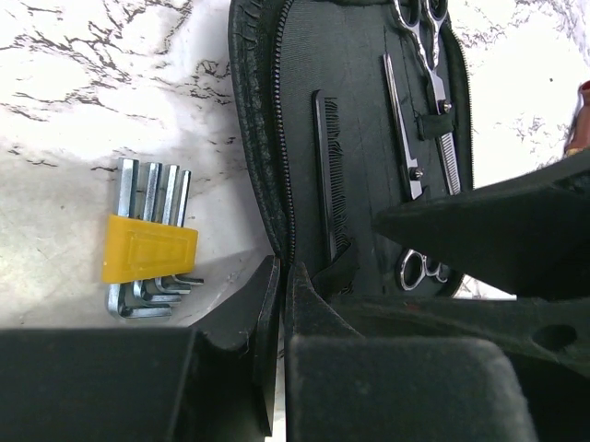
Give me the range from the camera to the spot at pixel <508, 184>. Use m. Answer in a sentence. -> The estimated depth of the spot at pixel <508, 184> from the camera is 0.152 m.
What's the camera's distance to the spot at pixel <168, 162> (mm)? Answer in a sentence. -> From the lens, the spot at pixel <168, 162> is about 136 mm away.
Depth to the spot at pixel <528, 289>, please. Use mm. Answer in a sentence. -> The spot at pixel <528, 289> appears at a camera distance of 169 mm.
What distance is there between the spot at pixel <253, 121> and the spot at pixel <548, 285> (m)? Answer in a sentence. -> The real-world distance between the spot at pixel <253, 121> and the spot at pixel <548, 285> is approximately 0.146 m.
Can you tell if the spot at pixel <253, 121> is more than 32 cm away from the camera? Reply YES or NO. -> NO.
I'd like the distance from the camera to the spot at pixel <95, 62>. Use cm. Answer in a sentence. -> In camera coordinates, the spot at pixel <95, 62> has a depth of 11.7 cm.
